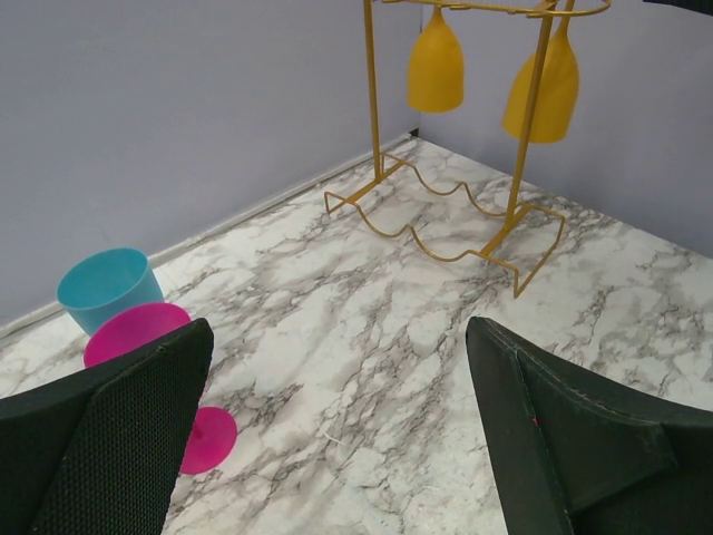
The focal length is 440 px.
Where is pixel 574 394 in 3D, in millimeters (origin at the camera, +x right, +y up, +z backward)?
(40, -23, -81)

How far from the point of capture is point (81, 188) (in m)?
0.583

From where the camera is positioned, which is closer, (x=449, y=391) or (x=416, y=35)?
(x=449, y=391)

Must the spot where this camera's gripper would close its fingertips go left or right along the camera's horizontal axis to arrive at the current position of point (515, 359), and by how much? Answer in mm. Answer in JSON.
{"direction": "right", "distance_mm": 45}

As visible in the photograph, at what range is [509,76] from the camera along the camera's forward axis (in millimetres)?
772

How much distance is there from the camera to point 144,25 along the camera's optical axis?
54.0cm

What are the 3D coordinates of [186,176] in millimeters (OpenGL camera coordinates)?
(-270, 150, -676)

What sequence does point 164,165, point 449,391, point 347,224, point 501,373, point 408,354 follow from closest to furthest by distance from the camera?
point 501,373
point 449,391
point 408,354
point 164,165
point 347,224

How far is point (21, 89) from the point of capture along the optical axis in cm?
49.0

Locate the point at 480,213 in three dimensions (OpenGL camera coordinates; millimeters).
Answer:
(201, 100, -730)

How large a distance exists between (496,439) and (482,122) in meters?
0.842

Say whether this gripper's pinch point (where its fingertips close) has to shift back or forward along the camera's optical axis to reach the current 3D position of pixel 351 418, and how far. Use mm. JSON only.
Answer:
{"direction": "forward", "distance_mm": 318}

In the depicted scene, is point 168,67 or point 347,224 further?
point 347,224

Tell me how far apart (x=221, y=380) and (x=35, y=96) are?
39.5 centimetres

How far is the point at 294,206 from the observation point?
774mm

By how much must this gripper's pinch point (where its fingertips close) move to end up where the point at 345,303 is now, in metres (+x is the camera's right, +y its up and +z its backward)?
(-0.013, -0.022, -0.443)

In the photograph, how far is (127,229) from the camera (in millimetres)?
652

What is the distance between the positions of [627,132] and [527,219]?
0.197 meters

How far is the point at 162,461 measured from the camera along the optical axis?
0.110 meters

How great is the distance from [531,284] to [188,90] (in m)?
0.554

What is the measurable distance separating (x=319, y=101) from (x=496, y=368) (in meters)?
0.746

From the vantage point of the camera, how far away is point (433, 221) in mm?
718

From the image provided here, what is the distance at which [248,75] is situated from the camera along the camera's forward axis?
66.4 cm

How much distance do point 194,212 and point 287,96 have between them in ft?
0.812

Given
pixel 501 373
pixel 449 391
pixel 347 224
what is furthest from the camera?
pixel 347 224

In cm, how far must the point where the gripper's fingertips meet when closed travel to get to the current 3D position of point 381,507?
32.0

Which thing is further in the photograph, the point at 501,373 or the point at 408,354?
the point at 408,354
